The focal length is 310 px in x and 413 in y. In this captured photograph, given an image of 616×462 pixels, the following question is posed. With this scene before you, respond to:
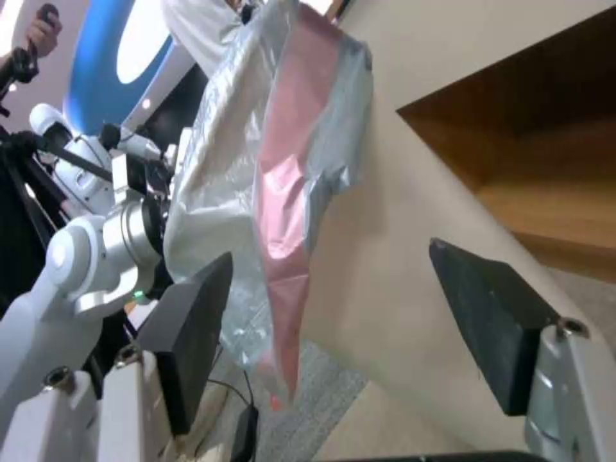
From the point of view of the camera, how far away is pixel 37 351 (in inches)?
14.36

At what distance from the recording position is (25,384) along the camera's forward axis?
0.366 m

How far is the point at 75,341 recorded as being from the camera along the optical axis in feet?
1.290

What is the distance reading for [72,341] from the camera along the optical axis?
391mm

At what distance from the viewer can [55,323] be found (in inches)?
14.57

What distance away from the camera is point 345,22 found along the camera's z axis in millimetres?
483
